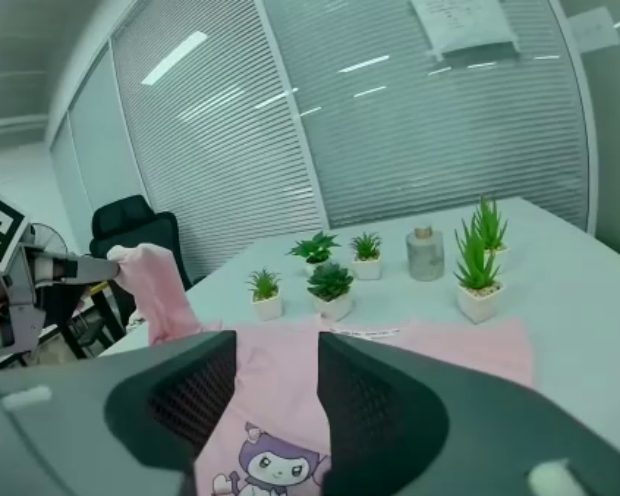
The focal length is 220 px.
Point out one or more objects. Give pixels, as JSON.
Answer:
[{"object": "shirt", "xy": [274, 477]}]

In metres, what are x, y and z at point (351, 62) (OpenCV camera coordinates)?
(0.165, -0.642, 0.630)

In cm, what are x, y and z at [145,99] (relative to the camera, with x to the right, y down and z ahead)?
(-93.1, -85.8, 90.0)

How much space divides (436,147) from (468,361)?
702 millimetres

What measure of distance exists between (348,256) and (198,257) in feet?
3.331

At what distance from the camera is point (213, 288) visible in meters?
0.590

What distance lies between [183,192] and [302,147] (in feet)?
2.400

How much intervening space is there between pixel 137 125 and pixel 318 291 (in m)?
1.489

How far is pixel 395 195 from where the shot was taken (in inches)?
30.96

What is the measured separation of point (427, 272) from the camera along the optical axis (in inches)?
15.04

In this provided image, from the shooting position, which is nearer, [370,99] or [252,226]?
[370,99]

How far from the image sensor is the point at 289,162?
845mm

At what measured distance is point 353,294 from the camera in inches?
16.37

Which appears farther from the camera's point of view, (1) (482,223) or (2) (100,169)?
(2) (100,169)

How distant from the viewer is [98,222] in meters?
0.834

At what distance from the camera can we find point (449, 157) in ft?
2.222

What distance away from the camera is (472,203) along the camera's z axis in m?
0.709

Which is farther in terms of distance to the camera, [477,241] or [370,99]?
[370,99]
